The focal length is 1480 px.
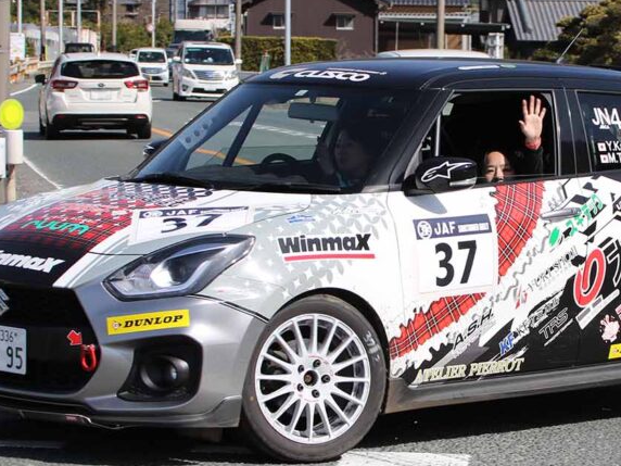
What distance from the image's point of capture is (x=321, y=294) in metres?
5.98

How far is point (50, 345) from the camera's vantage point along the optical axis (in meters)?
5.81

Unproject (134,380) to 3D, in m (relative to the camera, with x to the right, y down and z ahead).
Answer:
(-0.68, 0.57, 5.75)

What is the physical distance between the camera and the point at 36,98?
48.1 m

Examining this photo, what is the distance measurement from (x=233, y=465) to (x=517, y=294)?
147 cm

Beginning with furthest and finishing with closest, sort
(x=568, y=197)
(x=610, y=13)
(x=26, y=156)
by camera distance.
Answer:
(x=610, y=13) > (x=26, y=156) > (x=568, y=197)

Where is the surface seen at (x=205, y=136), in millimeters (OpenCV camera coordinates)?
(-505, -467, 7156)

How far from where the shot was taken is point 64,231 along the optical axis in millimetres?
5996

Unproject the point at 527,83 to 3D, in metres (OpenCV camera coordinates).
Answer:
(1.02, -0.70, 6.90)

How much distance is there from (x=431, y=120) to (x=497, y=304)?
865mm

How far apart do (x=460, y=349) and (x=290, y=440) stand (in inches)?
35.2

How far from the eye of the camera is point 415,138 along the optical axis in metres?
6.45

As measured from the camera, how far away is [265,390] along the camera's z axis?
19.4 feet

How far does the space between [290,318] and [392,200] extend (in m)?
0.75

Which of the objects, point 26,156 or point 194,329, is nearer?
point 194,329

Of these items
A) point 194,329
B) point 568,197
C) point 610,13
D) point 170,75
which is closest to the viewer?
point 194,329

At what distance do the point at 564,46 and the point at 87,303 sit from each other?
34542mm

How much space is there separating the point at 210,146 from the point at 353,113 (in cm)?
78

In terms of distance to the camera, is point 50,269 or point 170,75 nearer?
point 50,269

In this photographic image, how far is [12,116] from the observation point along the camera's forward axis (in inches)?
625

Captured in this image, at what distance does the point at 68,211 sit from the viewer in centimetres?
626

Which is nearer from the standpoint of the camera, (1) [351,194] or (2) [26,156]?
(1) [351,194]

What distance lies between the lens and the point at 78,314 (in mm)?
5739
